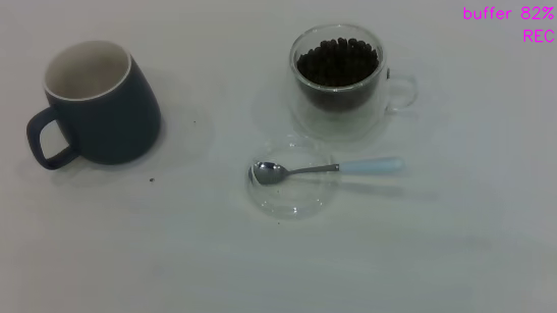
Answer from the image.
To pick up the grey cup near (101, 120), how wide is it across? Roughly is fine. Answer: 4 inches.
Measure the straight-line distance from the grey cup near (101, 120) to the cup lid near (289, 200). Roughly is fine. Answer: 7 inches.
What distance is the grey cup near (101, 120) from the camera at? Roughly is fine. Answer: 22 inches.
